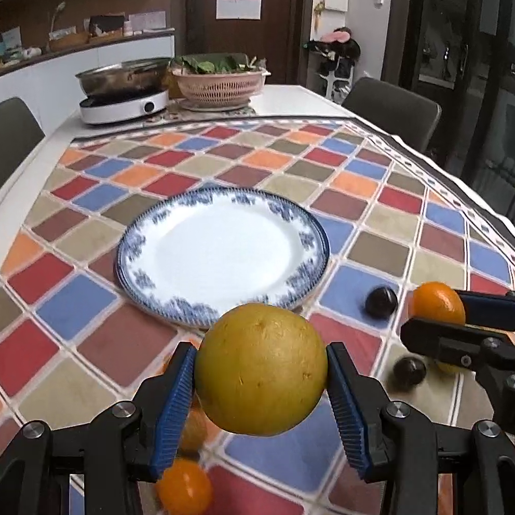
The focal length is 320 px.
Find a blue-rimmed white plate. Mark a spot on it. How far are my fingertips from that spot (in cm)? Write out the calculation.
Where the fingertips would meet: pixel (259, 351), depth: about 13.1 cm
Blue-rimmed white plate: pixel (207, 251), depth: about 32.8 cm
Forward = object depth - fingertip depth = 32.8 - 13.1 = 19.7 cm
Right of the fingertips: about -5.4 cm
Down from the fingertips: about -5.2 cm
Distance = sqrt(forward^2 + right^2 + down^2) = sqrt(19.7^2 + (-5.4)^2 + (-5.2)^2) = 21.1 cm
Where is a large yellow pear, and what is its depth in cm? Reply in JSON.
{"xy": [262, 361], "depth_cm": 9.8}
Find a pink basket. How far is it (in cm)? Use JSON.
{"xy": [210, 90], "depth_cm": 68.4}
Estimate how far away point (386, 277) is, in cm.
31.4
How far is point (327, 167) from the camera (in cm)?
50.6
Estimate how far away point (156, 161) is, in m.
0.508
